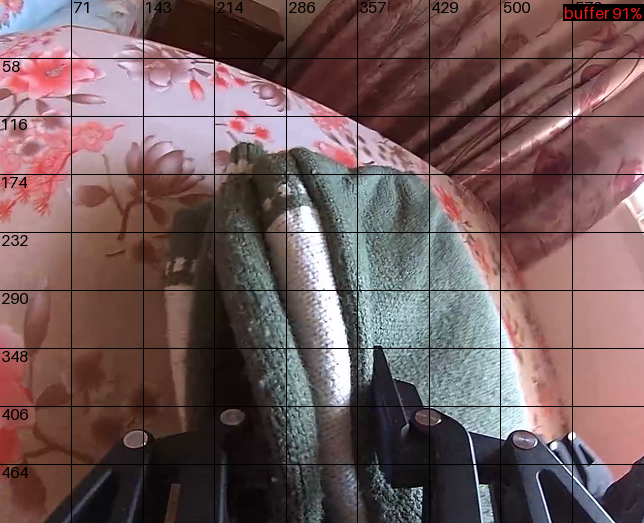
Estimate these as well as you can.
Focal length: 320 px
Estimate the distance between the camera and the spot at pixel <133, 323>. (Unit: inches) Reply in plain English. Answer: 5.0 inches.
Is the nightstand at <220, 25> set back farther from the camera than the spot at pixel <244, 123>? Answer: yes
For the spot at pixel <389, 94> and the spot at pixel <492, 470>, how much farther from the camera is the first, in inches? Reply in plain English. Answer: Just about 29.7 inches.
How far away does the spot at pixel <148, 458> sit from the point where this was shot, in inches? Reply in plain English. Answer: The spot at pixel <148, 458> sits about 2.3 inches away.
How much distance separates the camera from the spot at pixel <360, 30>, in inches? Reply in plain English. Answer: I'd estimate 37.6 inches.
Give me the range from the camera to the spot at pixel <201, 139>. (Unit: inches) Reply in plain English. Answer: Estimated at 8.3 inches.
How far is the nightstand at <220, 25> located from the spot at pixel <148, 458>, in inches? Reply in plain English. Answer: About 51.9 inches.
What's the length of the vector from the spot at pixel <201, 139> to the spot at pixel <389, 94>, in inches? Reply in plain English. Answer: They're about 30.3 inches apart.
